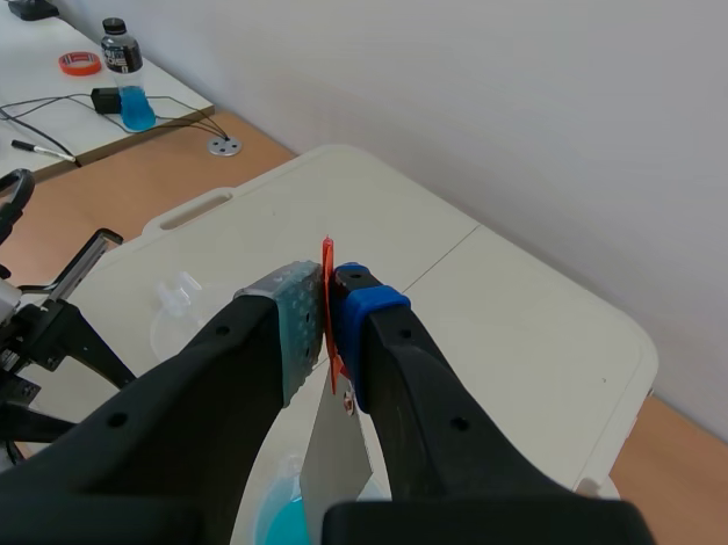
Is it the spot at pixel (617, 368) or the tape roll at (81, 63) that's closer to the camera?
The spot at pixel (617, 368)

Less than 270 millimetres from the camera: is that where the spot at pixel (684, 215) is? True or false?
False

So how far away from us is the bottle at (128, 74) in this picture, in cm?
93 centimetres

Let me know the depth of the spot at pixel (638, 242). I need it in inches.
24 inches

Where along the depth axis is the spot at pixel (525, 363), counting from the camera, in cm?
49 centimetres

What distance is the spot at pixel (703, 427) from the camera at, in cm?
72 centimetres

